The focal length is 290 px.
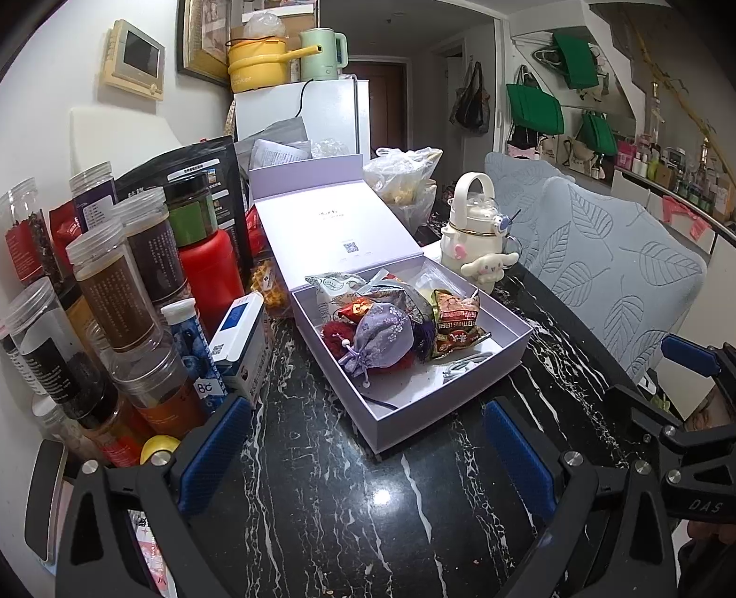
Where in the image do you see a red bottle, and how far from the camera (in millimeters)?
(210, 277), 301 millimeters

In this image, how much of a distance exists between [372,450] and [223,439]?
0.198 m

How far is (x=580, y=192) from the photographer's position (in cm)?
50.1

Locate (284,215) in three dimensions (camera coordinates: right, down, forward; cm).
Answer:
(-13.9, -14.0, 45.3)

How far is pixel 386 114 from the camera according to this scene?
332.7 centimetres

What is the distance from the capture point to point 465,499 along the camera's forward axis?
0.199 m

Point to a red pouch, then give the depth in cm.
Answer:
[335, 332], 30.4 cm

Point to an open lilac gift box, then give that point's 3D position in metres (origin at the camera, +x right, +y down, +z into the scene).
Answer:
(450, 396), at (0.080, 0.093, 0.260)

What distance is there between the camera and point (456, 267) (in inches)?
15.98

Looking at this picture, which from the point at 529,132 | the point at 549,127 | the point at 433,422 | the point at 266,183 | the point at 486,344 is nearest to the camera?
the point at 433,422

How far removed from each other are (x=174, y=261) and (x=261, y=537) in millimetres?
266

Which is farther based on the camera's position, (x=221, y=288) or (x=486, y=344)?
(x=486, y=344)

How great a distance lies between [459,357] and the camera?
1.122ft

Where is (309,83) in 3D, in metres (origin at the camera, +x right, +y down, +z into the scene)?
(-0.210, -0.794, 0.829)

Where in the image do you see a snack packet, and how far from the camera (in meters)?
(454,319), 0.330 meters

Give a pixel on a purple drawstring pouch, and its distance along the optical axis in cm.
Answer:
(382, 335), 26.5 cm

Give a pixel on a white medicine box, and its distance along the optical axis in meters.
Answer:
(240, 338), 0.271 meters

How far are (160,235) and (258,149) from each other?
464mm

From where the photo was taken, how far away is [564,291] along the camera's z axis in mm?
527

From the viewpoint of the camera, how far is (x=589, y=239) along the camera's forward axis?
48.2 cm

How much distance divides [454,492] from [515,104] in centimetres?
207.2

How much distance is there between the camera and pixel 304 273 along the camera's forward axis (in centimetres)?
39.0

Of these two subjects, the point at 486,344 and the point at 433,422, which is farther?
the point at 486,344
